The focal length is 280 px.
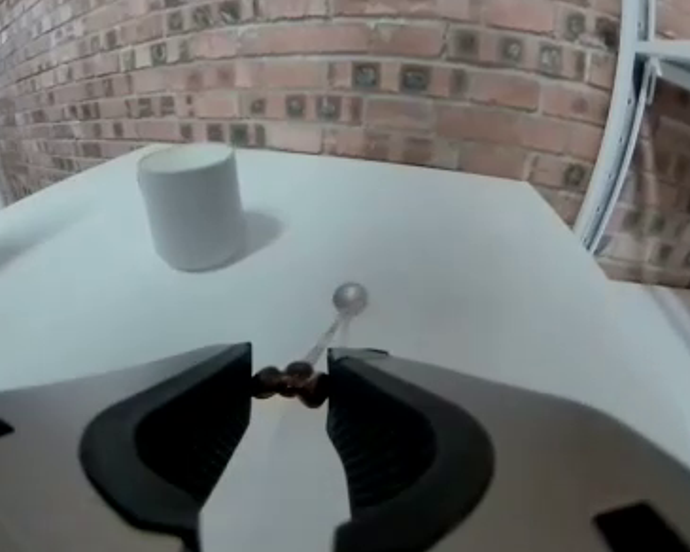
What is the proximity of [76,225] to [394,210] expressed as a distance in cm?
40.7

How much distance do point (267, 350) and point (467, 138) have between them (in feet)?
1.53

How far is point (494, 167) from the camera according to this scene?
46.8 cm

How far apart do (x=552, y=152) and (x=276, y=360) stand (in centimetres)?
54.5

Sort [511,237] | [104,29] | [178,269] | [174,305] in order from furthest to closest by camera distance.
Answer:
[104,29], [511,237], [178,269], [174,305]

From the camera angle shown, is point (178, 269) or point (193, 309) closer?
point (193, 309)

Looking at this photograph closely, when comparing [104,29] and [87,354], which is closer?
[87,354]

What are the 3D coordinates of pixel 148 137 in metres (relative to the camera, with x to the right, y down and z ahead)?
(-0.495, -0.338, 0.551)

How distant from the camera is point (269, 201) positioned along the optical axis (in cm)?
34.8

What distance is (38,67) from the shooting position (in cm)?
44.4

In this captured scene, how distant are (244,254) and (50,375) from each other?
0.613 feet

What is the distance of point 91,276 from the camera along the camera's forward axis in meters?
0.20

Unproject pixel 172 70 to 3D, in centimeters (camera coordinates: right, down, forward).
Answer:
(-36.5, -43.6, 43.7)

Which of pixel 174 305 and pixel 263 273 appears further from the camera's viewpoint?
pixel 263 273

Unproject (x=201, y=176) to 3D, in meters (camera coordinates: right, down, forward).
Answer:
(-0.105, -0.071, 0.182)

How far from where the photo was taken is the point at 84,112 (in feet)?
1.75

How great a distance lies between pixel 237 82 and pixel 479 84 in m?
0.45

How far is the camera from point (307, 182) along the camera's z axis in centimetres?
40.2

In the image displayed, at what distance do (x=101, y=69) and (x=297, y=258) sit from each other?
0.80 m

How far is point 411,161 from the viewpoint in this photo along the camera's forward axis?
0.49 m

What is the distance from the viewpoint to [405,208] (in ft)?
1.17

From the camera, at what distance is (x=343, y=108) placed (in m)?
0.45

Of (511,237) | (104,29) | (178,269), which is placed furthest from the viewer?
(104,29)
